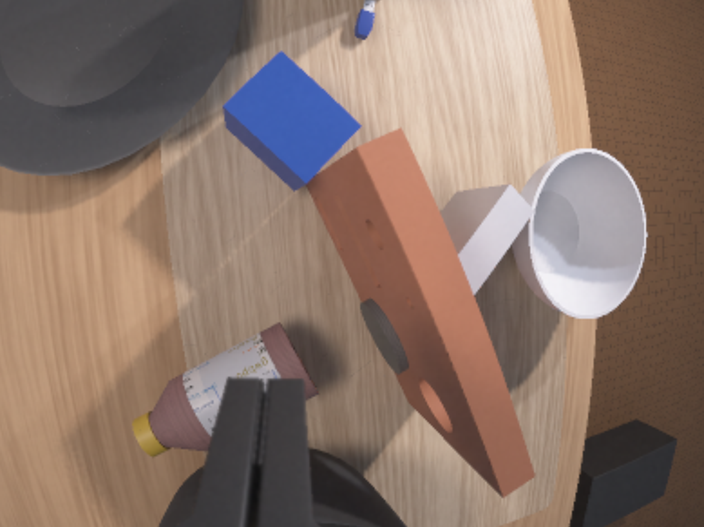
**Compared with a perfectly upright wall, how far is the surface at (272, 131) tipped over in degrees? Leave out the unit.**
90

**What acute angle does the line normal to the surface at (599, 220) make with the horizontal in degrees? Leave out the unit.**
35

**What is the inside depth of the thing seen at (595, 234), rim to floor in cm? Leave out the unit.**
5.7

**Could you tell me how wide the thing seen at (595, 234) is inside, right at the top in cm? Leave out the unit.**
12.1

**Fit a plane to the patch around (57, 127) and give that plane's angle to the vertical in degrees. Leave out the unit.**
71

